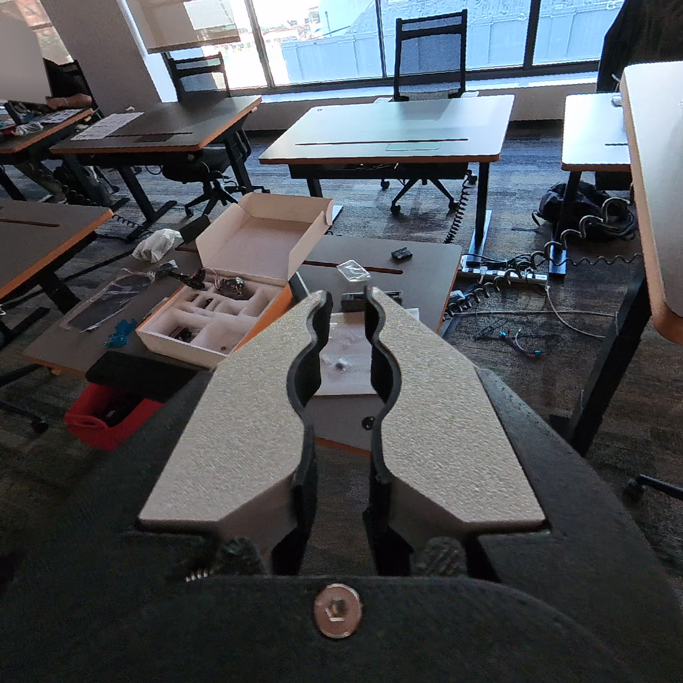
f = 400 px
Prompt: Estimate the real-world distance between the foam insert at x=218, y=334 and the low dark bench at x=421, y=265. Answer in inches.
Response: 25.1 inches

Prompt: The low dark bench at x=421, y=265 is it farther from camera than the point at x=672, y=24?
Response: no

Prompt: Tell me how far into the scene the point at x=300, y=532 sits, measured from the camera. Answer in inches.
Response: 49.8 inches

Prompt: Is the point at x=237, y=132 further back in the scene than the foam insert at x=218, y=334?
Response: yes

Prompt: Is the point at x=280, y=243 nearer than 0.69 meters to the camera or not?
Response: no

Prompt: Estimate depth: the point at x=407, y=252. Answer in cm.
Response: 127.1 centimeters

